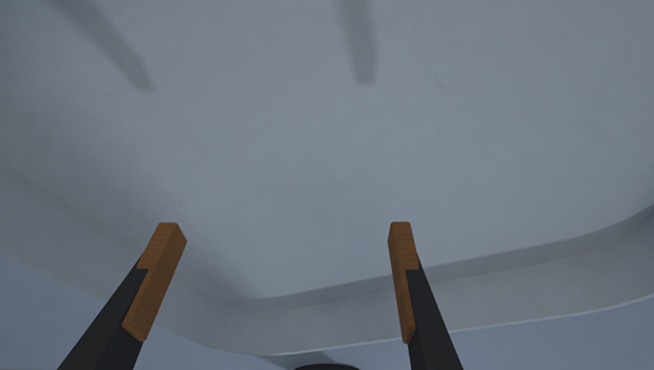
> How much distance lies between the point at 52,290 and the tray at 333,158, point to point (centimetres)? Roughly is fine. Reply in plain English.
approx 24 cm
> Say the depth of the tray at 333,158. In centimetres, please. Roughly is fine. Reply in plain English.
Its depth is about 13 cm.
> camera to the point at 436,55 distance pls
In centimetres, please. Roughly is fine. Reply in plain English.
I'd estimate 10 cm.
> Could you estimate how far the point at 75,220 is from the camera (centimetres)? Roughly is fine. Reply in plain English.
That's 15 cm.
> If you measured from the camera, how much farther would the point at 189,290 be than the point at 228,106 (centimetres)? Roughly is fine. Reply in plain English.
The point at 189,290 is 9 cm farther back.
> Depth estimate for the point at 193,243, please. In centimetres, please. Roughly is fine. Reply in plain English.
Estimated at 18 cm.
